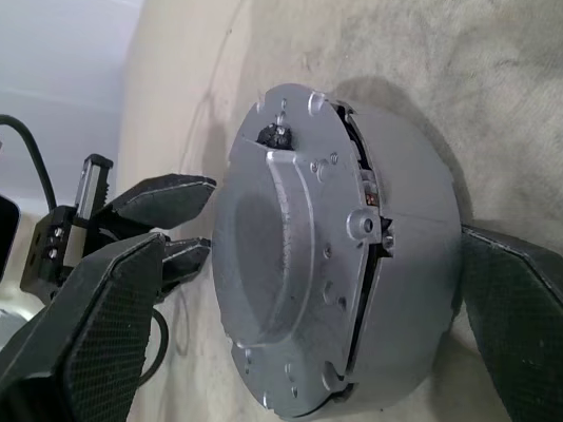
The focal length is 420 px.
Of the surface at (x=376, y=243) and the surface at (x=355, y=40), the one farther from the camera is the surface at (x=355, y=40).
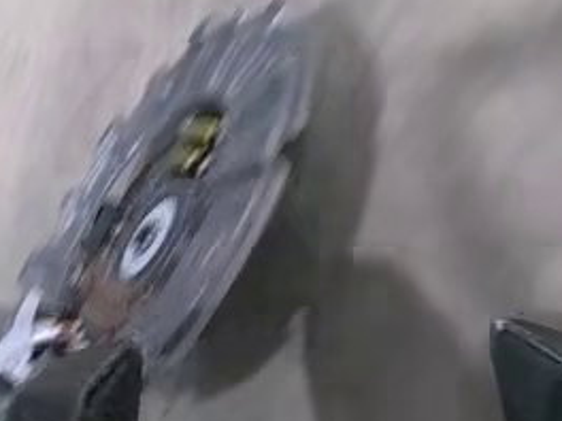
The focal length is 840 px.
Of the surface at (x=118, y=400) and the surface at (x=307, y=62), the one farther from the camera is the surface at (x=307, y=62).
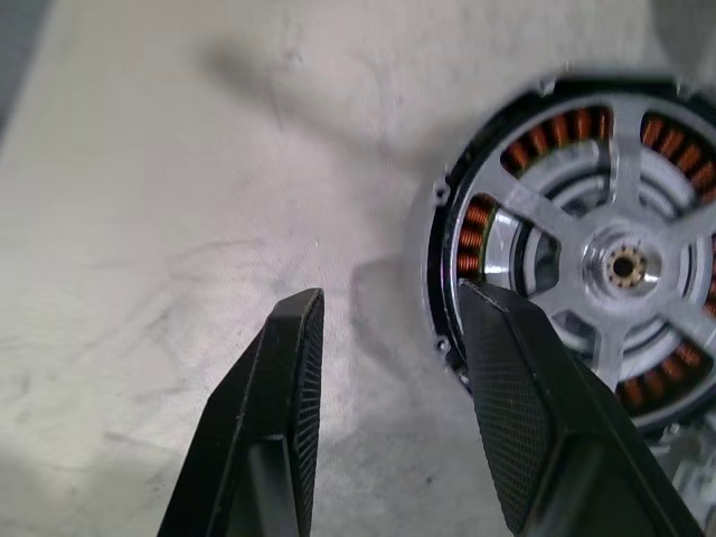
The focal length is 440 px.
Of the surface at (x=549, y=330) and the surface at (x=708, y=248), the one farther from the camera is the surface at (x=708, y=248).
